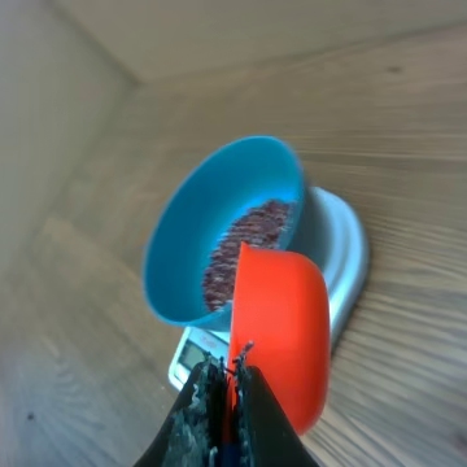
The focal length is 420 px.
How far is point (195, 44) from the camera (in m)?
0.728
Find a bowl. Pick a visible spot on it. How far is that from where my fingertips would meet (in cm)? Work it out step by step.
Where the fingertips would meet: at (237, 386), depth ≈ 9.5 cm
Bowl: at (251, 174), depth ≈ 39.1 cm
Ahead = object depth − fingertip depth = 39.1 − 9.5 = 29.6 cm
Right of the fingertips ≈ 1.2 cm
Down from the fingertips ≈ -8.8 cm
Total distance = √(ahead² + right² + down²) = √(29.6² + 1.2² + (-8.8)²) = 30.9 cm
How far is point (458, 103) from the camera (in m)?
0.365
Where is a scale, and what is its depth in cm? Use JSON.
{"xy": [332, 240], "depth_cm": 32.8}
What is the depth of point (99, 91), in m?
1.017
